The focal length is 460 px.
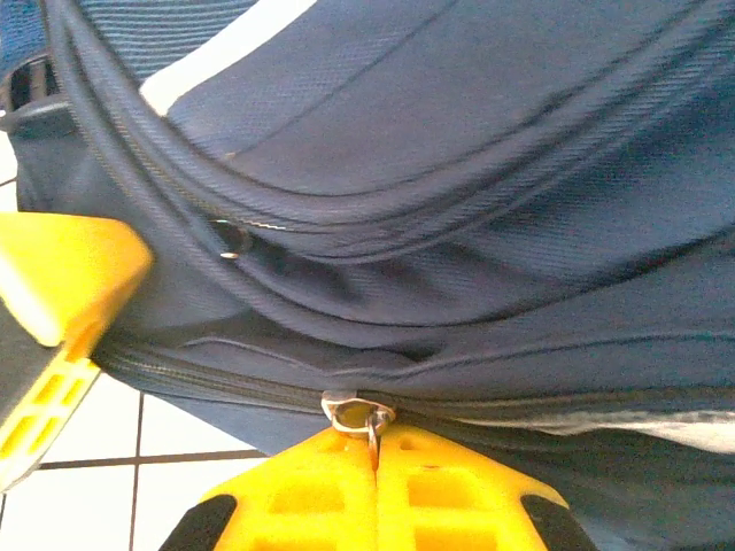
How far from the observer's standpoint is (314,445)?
7.9cm

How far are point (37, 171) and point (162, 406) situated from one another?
0.421 ft

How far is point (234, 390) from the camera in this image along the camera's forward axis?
0.108m

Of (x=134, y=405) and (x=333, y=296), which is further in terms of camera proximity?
(x=134, y=405)

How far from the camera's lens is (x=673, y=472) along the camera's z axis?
8.6 cm

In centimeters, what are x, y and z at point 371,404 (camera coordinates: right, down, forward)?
(0.1, 2.5, 9.1)

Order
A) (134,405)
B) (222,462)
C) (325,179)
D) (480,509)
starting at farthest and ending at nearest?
(134,405)
(222,462)
(325,179)
(480,509)

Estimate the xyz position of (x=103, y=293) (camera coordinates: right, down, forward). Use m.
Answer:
(-0.061, 0.003, 0.104)

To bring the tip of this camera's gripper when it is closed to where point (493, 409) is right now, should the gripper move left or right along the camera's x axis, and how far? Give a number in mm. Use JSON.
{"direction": "right", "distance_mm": 22}

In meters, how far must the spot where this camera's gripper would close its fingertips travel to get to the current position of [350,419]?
0.011

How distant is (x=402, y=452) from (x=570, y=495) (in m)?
0.043

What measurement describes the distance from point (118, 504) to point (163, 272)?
0.534 ft

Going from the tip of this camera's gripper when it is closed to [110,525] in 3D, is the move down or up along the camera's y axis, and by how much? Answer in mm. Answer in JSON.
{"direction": "down", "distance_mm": 83}

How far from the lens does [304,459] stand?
0.242 feet

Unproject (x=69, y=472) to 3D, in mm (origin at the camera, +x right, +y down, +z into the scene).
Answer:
(-155, 100, 234)

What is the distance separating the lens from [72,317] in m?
0.095

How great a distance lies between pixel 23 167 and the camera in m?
0.136

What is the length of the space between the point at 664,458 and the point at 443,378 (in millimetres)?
46

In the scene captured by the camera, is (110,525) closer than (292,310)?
No

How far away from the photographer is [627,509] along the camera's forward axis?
9.1 cm

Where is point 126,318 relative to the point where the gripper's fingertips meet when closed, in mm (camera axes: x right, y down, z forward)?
(-67, -24, 28)

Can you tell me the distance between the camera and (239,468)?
19.4 centimetres

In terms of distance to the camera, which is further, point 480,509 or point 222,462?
point 222,462

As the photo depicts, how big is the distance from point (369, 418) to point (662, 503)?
6.1 cm

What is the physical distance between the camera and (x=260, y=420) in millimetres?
113

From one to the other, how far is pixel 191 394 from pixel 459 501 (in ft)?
0.242

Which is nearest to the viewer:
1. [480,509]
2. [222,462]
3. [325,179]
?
[480,509]
